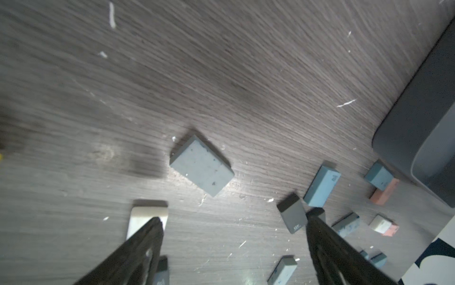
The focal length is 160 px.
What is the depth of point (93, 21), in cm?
7.6
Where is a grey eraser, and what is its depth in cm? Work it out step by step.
Pixel: (202, 165)
Edge pixels: (189, 180), (214, 153)
Size in the image = sqrt((214 - 189)^2 + (180 - 153)^2) = 37 px
Physical size: about 2.5 cm
Distance = focal length * physical size / size in the image = 160 * 2.5 / 37 = 10.8 cm
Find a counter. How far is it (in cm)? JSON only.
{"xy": [245, 74], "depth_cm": 11.0}
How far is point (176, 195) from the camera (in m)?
0.125
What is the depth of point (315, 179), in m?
0.173
